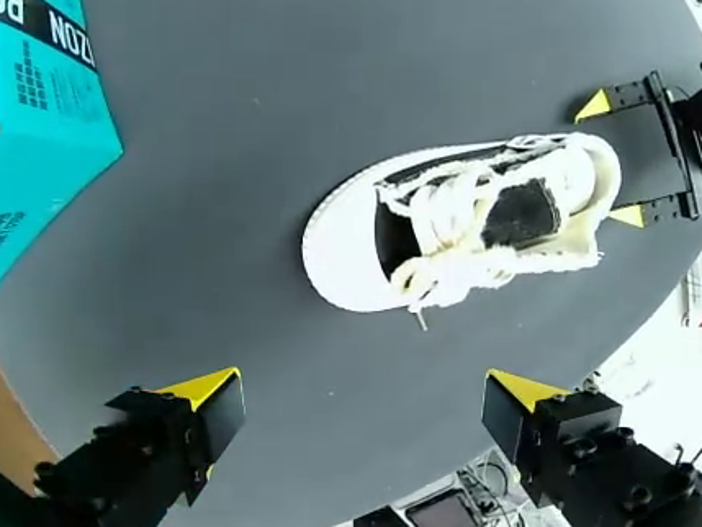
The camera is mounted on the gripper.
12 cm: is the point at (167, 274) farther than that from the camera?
Yes
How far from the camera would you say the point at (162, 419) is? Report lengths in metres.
0.063 m
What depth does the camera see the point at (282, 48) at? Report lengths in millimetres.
228 mm
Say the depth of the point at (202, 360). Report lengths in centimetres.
26.6 cm
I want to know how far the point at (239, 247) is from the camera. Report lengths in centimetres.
25.2 cm
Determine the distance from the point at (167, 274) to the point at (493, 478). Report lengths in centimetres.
123.4 cm
